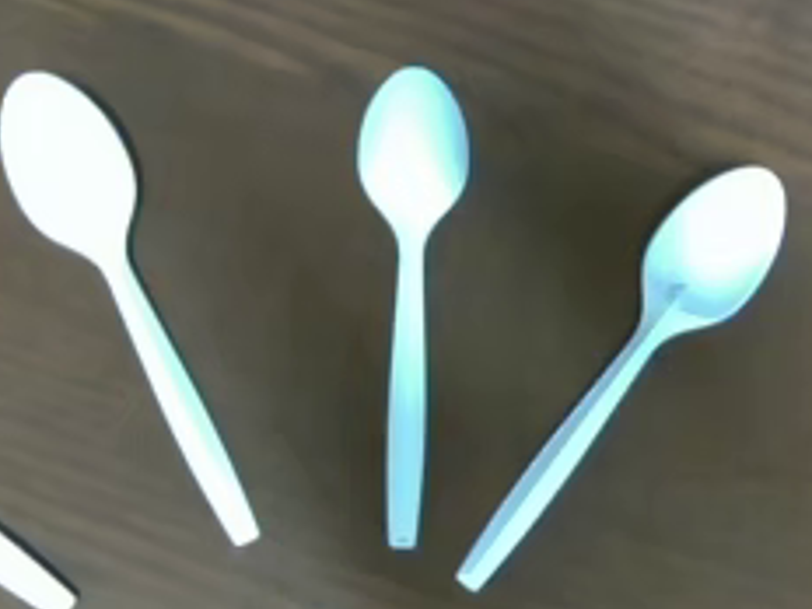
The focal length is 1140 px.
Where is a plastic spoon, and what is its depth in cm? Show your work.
Location: (68, 159)
Edge pixels: (22, 75), (253, 538)
Apparent size = sqrt((253 - 22)^2 + (538 - 75)^2) = 517 px
Actual size ≈ 16.9 cm
Depth = focal length * actual size / apparent size = 1140 * 16.9 / 517 = 37.3 cm
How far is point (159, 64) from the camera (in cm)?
39.1
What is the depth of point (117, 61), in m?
0.390
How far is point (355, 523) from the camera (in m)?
0.351
